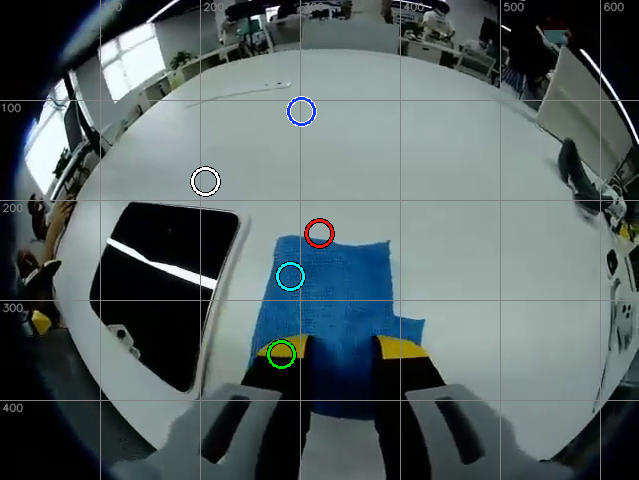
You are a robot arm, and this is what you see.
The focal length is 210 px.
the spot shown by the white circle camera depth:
20.2 cm
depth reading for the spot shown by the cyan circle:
12.7 cm
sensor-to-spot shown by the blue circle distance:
27.2 cm
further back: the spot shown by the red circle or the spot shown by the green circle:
the spot shown by the red circle
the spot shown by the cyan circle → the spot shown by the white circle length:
16.6 cm
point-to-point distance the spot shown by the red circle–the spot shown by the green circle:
10.1 cm
